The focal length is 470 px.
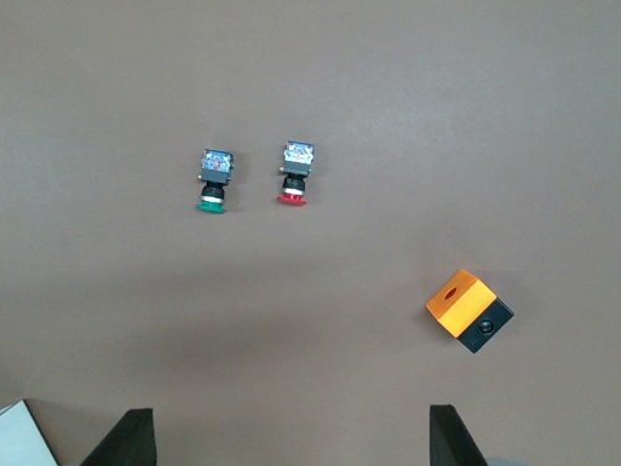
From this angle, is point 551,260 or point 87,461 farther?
point 551,260

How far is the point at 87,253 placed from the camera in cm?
64.8

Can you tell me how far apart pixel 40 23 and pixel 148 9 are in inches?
5.57

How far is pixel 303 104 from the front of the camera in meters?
0.62

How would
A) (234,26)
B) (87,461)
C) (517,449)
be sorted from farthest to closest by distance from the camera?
(517,449)
(234,26)
(87,461)

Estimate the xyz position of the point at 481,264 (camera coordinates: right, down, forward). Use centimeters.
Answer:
(23.4, 4.3, 63.4)

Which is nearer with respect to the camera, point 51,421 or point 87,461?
point 87,461

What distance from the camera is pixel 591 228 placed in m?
0.62

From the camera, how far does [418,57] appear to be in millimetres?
607

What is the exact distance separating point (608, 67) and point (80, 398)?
0.85m

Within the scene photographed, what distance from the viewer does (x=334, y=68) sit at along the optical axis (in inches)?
24.07

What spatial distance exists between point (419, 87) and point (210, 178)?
296 mm

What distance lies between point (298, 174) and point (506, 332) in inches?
14.27

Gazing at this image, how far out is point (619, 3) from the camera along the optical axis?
591 mm

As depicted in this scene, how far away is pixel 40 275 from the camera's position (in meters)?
0.65

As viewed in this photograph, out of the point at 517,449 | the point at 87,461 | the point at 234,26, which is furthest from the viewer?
the point at 517,449

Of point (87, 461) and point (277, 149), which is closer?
point (87, 461)

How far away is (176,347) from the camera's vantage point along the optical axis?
0.66 metres

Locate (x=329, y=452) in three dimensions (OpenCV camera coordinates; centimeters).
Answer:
(2.8, 31.9, 67.2)

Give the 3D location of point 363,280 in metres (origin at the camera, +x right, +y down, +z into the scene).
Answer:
(0.073, 0.065, 0.641)

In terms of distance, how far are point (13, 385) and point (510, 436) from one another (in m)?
0.72

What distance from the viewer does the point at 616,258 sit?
2.060ft

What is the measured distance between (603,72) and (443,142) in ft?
0.74
